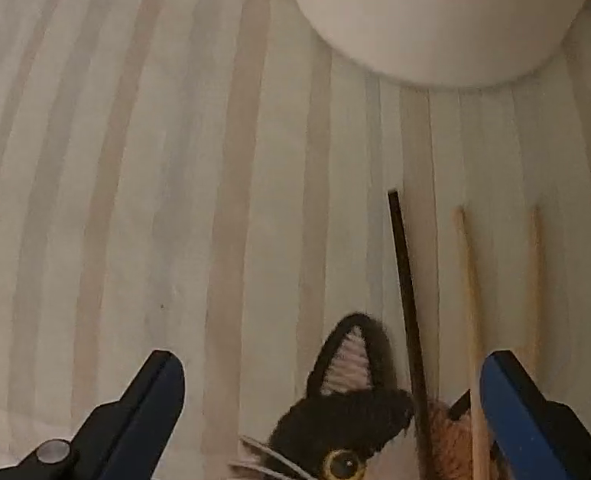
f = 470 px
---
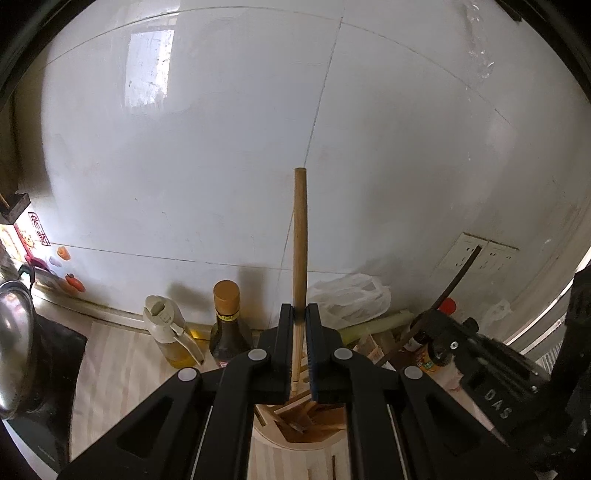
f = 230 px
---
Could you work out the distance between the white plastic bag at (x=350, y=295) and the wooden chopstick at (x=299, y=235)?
approx. 21.3 centimetres

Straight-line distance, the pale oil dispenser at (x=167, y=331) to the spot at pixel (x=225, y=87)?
approx. 30.0 centimetres

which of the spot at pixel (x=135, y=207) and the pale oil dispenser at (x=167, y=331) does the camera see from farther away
the pale oil dispenser at (x=167, y=331)

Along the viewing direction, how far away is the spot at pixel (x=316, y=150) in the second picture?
approx. 18.6 centimetres

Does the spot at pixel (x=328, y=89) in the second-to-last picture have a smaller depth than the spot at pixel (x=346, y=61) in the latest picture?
no

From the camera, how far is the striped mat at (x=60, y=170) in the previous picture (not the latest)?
approx. 20.9 centimetres

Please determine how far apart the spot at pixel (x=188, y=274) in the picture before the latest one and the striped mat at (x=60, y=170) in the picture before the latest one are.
approx. 8.9 centimetres

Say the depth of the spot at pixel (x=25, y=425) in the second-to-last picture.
approx. 18.3 centimetres

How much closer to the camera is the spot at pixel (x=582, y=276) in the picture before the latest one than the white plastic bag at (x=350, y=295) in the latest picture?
11.1 centimetres

